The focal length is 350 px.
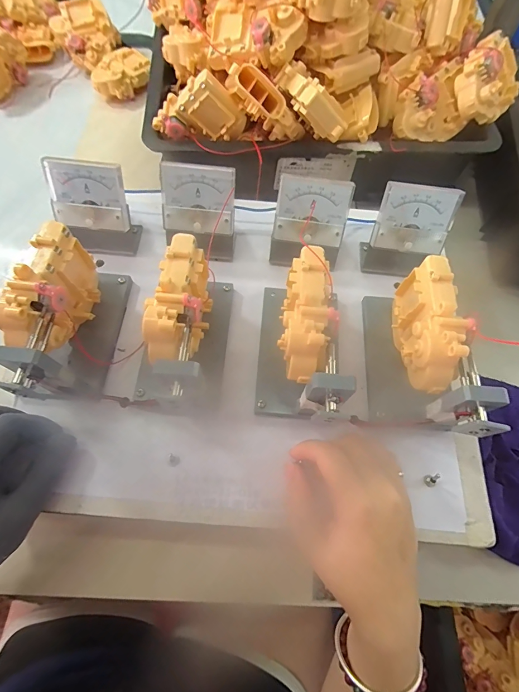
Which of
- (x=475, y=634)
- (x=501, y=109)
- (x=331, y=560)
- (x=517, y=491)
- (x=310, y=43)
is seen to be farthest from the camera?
(x=475, y=634)

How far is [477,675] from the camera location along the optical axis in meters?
0.498

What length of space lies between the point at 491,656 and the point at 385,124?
2.457 feet

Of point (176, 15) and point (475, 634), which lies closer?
point (176, 15)

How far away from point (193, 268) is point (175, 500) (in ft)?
0.575

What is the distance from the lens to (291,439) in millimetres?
278

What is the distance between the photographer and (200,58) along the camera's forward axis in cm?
37.9

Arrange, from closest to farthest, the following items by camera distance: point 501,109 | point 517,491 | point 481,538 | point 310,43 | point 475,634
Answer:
point 481,538, point 517,491, point 310,43, point 501,109, point 475,634

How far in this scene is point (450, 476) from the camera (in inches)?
10.83

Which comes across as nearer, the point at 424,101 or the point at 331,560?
the point at 331,560

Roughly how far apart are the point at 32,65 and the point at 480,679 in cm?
114.9

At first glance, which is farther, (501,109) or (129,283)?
(501,109)

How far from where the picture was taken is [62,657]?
397 mm

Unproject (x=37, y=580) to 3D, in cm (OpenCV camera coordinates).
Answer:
(-19.0, 20.1, 29.7)

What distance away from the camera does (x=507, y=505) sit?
30.3 centimetres

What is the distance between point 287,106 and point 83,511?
0.415 m

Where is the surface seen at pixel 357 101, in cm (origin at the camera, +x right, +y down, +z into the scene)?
(10.9, -27.2, 38.6)

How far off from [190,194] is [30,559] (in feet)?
1.137

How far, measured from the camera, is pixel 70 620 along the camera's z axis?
0.423 metres

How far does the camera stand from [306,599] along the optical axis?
29.8cm

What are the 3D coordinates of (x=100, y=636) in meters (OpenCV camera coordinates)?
(-0.192, 0.350, 0.417)

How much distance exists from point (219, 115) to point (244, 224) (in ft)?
0.388

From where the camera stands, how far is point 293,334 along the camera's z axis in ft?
0.776
